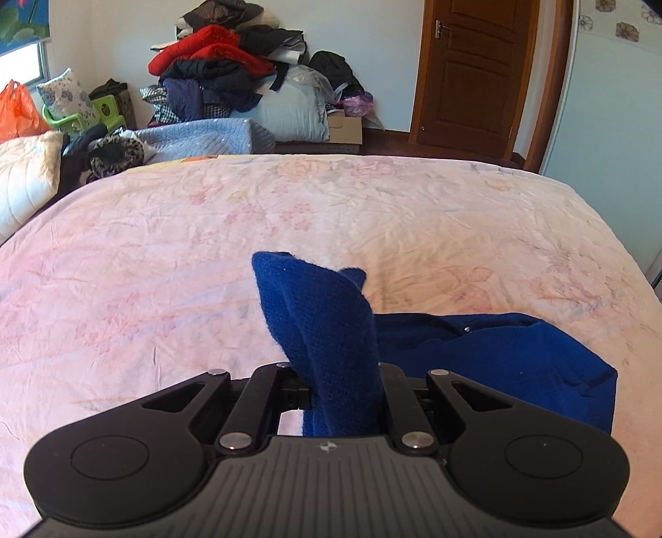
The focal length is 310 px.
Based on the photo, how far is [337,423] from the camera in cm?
7.6

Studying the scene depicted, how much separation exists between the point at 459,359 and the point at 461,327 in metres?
0.037

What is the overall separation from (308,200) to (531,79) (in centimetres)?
243.8

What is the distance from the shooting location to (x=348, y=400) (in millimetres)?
77

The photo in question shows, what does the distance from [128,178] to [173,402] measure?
2.037 ft

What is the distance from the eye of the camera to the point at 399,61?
1786 millimetres

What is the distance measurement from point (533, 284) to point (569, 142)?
1048 millimetres

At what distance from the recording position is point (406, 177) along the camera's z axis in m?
0.517

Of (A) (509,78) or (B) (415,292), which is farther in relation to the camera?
(A) (509,78)

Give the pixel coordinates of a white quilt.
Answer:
(24, 182)

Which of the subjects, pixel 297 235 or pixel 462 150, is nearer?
pixel 297 235

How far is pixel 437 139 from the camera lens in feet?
7.037

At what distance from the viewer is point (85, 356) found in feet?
0.801

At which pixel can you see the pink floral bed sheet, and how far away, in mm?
[166,257], 358 mm

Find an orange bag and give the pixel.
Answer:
(17, 112)

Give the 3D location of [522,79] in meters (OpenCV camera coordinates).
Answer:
(1.537, -1.524, 1.681)

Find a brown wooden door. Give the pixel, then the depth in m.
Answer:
(472, 70), 1.727 m

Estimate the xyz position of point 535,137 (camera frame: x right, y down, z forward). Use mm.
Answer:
(954, -624, 1064)

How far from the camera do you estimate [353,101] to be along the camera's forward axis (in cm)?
174.0

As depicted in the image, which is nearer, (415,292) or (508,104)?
(415,292)

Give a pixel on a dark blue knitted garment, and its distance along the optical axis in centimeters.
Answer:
(495, 356), 25.6 centimeters

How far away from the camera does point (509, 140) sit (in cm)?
206.2
